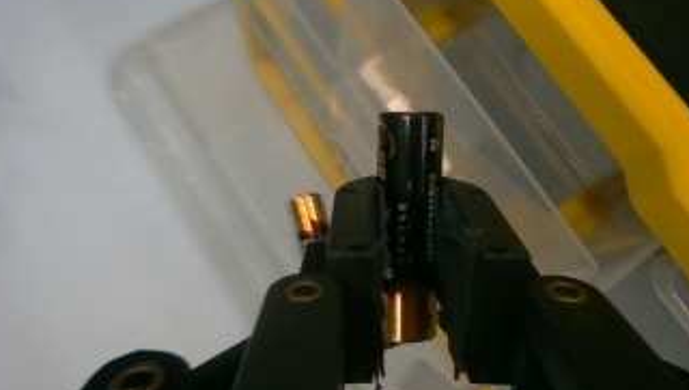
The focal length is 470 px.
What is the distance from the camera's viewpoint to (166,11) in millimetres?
449

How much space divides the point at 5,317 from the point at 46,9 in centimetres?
27.6

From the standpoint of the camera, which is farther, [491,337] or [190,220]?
[190,220]

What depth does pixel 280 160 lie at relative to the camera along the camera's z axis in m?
0.423

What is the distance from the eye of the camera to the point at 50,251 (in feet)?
1.268

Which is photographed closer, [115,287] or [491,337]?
[491,337]

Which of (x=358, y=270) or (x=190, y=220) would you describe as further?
(x=190, y=220)

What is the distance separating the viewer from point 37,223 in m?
0.391

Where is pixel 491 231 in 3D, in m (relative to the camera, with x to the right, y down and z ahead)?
(0.026, 0.006, 0.082)

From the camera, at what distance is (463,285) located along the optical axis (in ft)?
0.262

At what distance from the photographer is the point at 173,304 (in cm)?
38.5

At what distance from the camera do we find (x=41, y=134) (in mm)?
409

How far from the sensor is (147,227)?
39.8 centimetres

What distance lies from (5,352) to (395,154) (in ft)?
1.312

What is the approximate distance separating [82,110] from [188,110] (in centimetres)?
9.0

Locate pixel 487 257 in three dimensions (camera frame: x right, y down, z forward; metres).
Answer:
(0.023, 0.010, 0.075)

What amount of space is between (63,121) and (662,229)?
0.447 m

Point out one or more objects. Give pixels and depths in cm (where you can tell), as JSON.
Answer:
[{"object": "clear drawer", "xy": [218, 110]}, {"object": "black battery", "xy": [412, 158], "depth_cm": 9.9}]
